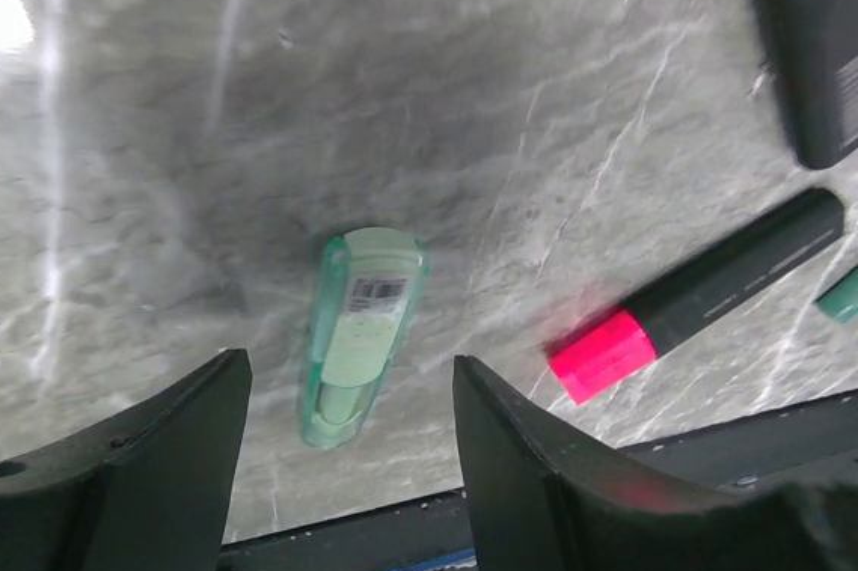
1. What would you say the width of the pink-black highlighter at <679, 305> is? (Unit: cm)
Approx. 2.2 cm
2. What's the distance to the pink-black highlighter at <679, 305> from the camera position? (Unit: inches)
Approx. 7.6 in
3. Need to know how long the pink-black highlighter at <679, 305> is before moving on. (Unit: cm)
Approx. 10.5 cm
